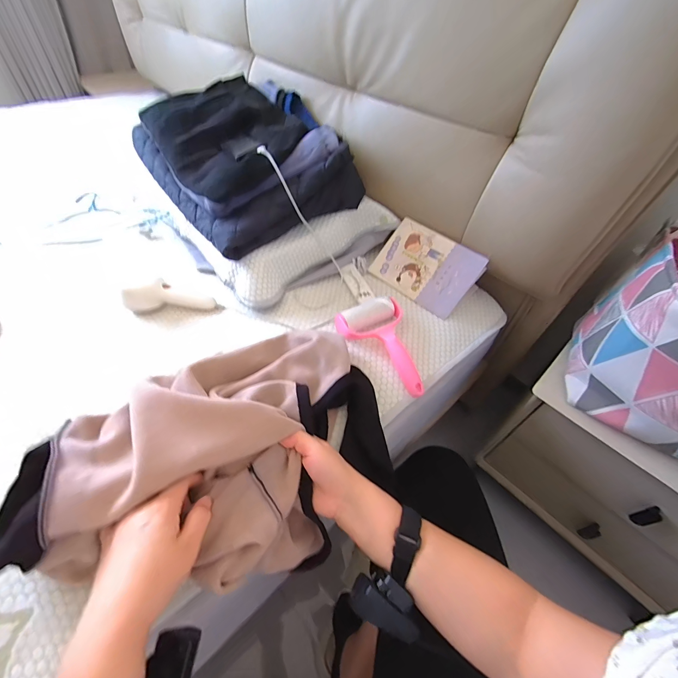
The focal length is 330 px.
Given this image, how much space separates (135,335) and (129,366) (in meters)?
0.07

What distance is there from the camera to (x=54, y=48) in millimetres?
1489

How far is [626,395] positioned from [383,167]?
0.58 meters

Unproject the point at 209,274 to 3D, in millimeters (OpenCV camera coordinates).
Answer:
(-271, -136, 680)

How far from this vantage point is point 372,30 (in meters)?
0.62

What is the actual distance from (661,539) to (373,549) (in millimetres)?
554

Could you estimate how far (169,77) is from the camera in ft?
3.76

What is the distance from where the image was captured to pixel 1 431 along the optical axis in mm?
457

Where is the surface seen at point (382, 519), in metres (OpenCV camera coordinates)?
(0.047, 0.197, 0.355)

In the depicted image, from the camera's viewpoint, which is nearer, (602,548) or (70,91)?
(602,548)

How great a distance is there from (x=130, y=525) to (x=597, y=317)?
0.72 metres

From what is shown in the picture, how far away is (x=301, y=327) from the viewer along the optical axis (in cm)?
60.4

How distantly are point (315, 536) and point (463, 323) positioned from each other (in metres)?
0.45

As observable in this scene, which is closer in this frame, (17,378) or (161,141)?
(17,378)

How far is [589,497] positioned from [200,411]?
731 millimetres

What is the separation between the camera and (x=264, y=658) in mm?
1103

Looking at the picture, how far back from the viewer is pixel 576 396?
0.56 metres

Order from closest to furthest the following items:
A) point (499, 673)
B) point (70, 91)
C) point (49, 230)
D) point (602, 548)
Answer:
point (499, 673) → point (602, 548) → point (49, 230) → point (70, 91)

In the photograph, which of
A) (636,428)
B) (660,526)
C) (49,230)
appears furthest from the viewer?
(49,230)

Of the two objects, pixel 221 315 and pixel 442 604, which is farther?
pixel 221 315

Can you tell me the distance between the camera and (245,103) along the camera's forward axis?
29.32 inches

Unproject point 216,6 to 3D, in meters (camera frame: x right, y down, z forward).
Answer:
(-0.333, -0.904, 0.883)

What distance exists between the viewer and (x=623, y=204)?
1.685 feet
